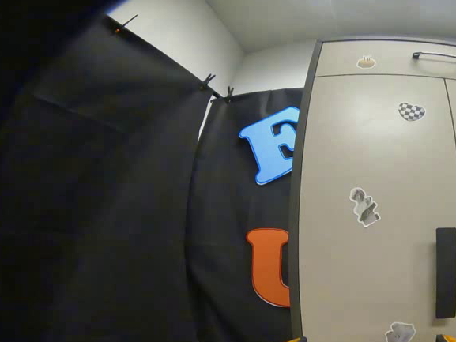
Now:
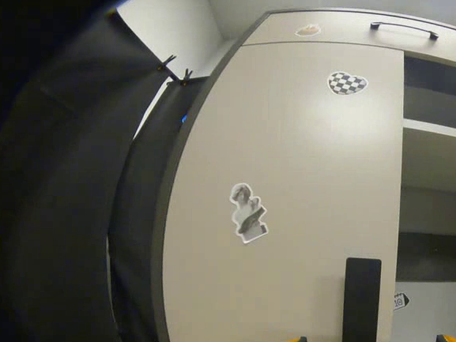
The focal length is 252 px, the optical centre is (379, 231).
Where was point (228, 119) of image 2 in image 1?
[331, 144]
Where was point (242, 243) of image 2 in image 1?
[363, 227]
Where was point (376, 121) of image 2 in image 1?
[439, 143]
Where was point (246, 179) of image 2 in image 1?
[358, 186]
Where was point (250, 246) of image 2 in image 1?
[369, 230]
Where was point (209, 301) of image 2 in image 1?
[339, 272]
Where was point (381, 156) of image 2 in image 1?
[446, 167]
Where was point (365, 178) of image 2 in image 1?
[438, 182]
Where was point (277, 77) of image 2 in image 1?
[359, 109]
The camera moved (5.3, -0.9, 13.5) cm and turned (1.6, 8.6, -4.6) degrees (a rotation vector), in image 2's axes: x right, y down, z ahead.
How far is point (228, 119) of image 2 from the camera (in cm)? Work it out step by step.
Match in image 1: (331, 144)
Lens distortion: too large to triangulate
Estimated depth ≈ 21.9 cm
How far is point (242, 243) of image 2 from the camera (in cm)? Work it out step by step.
Match in image 1: (363, 227)
Lens distortion: too large to triangulate
Estimated depth ≈ 21.2 cm
